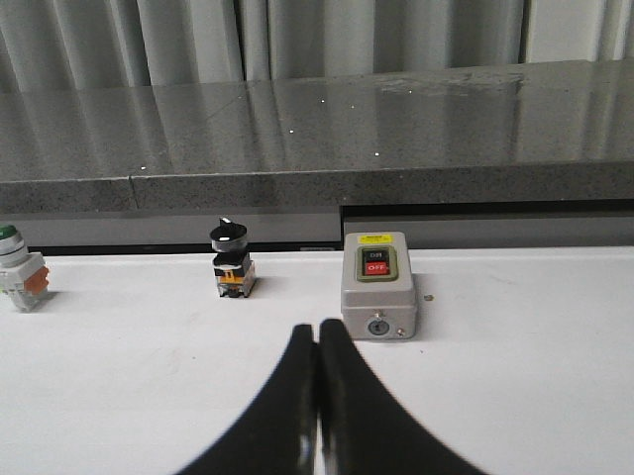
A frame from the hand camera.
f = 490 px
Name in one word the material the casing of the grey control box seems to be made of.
Plastic
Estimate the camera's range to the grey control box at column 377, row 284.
The grey control box at column 377, row 284 lies at roughly 383 millimetres from the camera.
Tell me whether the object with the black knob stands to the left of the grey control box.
Yes, the black-knobbed object is to the left of the grey control box.
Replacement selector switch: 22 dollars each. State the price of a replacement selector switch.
A replacement selector switch costs 22 dollars.
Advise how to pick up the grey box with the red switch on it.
Grip it by its sides so that the red switch isn't pressed by accident.
